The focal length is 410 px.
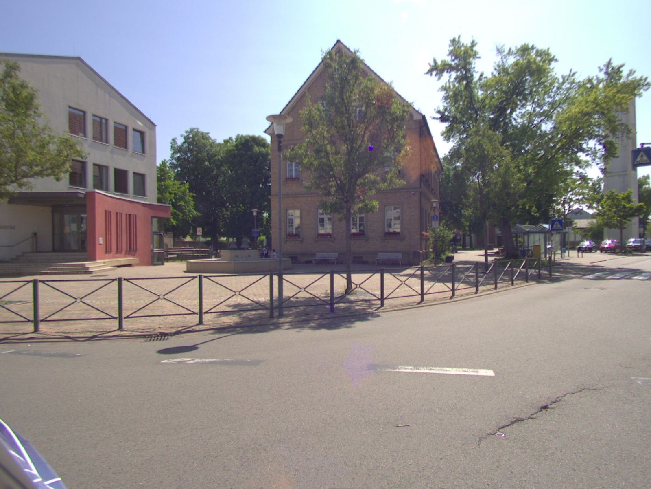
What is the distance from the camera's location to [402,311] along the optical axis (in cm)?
1025

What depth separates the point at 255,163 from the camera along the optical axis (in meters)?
45.9

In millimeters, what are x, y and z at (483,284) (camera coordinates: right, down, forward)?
(6206, 1526, 15632)

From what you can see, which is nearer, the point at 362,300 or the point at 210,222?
the point at 362,300

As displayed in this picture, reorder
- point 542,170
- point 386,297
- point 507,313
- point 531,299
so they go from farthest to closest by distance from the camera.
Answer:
1. point 542,170
2. point 531,299
3. point 386,297
4. point 507,313

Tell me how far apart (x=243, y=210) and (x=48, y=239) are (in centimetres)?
2479

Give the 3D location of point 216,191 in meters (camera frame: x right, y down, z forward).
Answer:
(-12.32, -5.83, 46.43)

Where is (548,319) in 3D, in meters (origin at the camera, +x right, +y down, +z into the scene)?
(4.66, 1.52, 8.31)

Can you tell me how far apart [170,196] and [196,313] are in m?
32.2

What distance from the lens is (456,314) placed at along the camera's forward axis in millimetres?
9278

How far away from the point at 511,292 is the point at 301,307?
7472 mm

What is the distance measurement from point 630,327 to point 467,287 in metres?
7.36

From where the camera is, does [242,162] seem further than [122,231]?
Yes

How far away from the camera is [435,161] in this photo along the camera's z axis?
132ft

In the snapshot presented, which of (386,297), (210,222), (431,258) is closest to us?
(386,297)

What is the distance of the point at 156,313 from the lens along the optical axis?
10.2 m

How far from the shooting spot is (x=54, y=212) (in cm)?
2564

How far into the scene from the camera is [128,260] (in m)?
26.9

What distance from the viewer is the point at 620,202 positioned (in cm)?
4818

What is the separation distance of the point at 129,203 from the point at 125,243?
2.60 m

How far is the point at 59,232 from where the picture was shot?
25946mm

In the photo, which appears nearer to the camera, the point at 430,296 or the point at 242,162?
the point at 430,296

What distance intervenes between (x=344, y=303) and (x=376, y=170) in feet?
14.9
